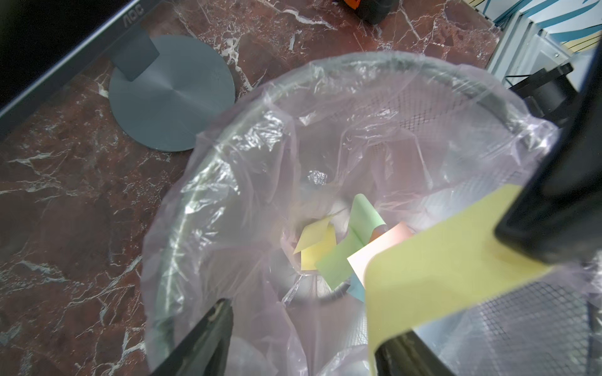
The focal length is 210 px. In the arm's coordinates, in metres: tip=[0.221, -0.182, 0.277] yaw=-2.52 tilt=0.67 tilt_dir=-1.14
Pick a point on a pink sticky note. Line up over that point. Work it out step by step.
Pink sticky note: at (400, 232)
Going straight down, the gripper lands at: (277, 251)
Error right in the image ≈ 0.123 m
Error up in the image ≈ 0.029 m
Image right, in the arm's axes = (cos(yaw), sin(yaw)) = (cos(-2.52), sin(-2.52)) = (-0.813, -0.582)
Image up, in the arm's axes = (-sin(yaw), cos(yaw)) = (0.582, -0.813)
Move = error right × image right + error up × image up = 0.123 × (-0.813, -0.582) + 0.029 × (0.582, -0.813) = (-0.083, -0.095) m
Target = tip + move = (0.221, -0.182) + (-0.083, -0.095) = (0.138, -0.277) m
Distance to move = √((-0.083)² + (-0.095)²) = 0.126 m
Lined up before moving (within 0.02 m)? 0.126 ≥ 0.02, so no
